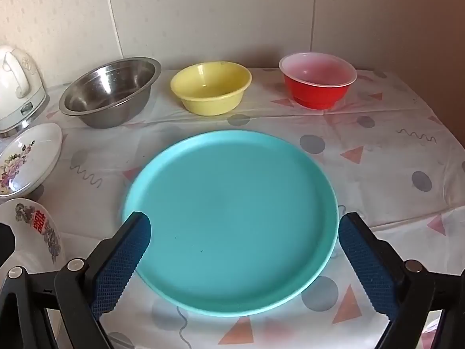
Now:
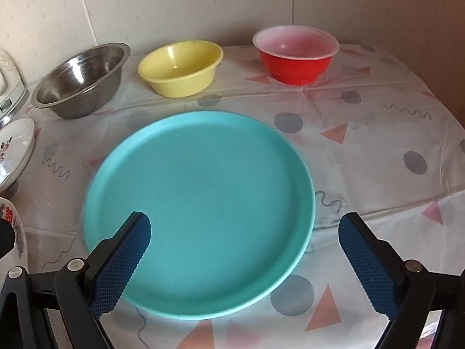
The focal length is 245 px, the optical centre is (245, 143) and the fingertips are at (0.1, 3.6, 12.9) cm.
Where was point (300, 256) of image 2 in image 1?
[327, 261]
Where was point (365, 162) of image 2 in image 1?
[379, 180]
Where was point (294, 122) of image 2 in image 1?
[317, 143]
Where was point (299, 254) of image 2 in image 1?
[326, 259]
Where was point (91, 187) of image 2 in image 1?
[127, 196]
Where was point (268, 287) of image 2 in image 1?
[299, 287]
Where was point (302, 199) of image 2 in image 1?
[327, 212]
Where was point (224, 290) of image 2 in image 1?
[260, 291]
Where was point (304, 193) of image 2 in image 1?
[328, 207]
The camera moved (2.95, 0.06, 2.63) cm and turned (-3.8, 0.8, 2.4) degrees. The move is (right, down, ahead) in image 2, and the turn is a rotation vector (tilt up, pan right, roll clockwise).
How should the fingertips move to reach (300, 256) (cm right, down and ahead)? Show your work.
Match in image 1: (327, 261)
Lens distortion: too large to triangulate
Depth by eye ~ 15.7 cm
Right of the camera ~ 4.0 cm
Down from the camera ~ 8.0 cm
From the fingertips = (right, down, depth) - fingertips = (4.0, 8.0, 15.7) - (0.1, 3.6, 12.9) = (3.9, 4.4, 2.8) cm
Is that point where the fingertips would close? no
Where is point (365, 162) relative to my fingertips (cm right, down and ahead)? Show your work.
Match in image 1: (379, 180)
Lens distortion: too large to triangulate
Depth by eye ~ 22.1 cm
Right of the camera ~ 11.9 cm
Down from the camera ~ 1.9 cm
From the fingertips = (right, down, depth) - fingertips = (11.9, 1.9, 22.1) - (0.1, 3.6, 12.9) = (11.8, -1.7, 9.2) cm
Is that point where the fingertips would close? no
